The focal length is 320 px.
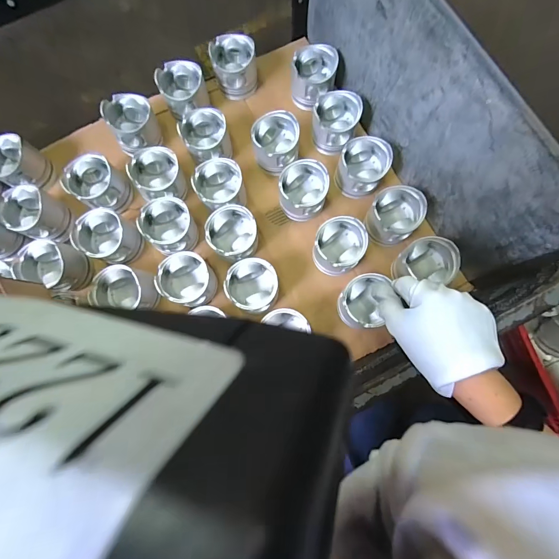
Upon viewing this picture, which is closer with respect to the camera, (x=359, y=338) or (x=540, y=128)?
(x=540, y=128)

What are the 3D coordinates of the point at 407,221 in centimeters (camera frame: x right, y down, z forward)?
(23.3, -10.5, 57.7)

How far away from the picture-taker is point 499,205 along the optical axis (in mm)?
468

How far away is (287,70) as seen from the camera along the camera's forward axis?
710 millimetres

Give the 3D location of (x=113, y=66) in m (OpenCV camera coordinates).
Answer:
(-0.653, -0.835, 1.250)

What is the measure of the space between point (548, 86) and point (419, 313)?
161.2cm

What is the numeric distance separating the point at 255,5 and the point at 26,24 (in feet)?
2.62

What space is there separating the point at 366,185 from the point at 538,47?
133.8 centimetres

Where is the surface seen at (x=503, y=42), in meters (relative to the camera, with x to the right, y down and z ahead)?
(0.960, -1.017, 1.363)

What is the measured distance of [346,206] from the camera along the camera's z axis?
66.4cm

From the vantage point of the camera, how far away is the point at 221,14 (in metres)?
1.26

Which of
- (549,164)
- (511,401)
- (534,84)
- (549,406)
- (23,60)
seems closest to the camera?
(511,401)

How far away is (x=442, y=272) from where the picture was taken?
1.831ft

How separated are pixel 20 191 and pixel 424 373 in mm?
741

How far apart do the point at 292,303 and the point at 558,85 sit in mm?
1527

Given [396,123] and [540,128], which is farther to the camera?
[396,123]

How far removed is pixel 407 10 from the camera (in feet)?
1.53

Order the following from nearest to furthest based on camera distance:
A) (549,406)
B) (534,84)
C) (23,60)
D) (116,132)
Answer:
(116,132), (549,406), (23,60), (534,84)

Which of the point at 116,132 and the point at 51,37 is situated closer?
the point at 116,132

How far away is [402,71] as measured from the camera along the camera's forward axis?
0.53 metres

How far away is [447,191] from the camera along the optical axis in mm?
559

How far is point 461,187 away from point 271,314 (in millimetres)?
380

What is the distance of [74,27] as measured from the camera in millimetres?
1139
